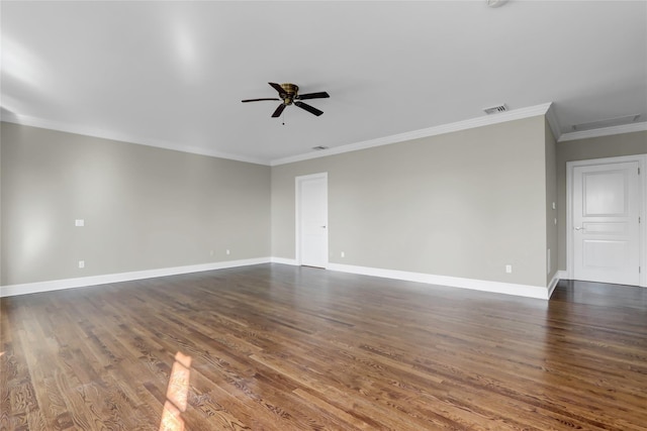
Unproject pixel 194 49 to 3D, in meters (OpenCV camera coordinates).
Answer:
(-1.17, -1.50, 2.74)

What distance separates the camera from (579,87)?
138 inches

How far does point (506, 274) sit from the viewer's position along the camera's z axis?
14.5 ft

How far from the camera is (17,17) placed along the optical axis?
7.55 ft

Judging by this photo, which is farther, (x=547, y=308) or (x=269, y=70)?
(x=547, y=308)

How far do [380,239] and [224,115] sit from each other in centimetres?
349

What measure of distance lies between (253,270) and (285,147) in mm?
2755

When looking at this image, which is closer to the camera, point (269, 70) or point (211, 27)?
point (211, 27)

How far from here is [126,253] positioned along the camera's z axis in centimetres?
548

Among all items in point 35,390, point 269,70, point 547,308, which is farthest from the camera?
point 547,308

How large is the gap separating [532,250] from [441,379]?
3.04 m

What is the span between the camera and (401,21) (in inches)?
93.4

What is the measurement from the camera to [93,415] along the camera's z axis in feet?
5.71

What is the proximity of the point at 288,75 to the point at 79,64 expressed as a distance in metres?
2.06

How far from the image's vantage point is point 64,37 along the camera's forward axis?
2.55 m

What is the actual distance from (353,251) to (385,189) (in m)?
1.46

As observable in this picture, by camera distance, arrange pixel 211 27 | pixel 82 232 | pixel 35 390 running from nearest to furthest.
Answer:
1. pixel 35 390
2. pixel 211 27
3. pixel 82 232

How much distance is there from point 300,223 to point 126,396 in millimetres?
5560

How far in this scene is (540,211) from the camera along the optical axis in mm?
4156

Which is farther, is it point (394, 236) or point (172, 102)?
point (394, 236)

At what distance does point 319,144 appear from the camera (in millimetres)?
6254

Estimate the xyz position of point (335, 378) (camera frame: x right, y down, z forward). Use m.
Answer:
(0.08, 1.15, 2.13)

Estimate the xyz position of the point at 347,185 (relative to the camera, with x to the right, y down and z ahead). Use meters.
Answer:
(0.50, -0.64, 6.40)
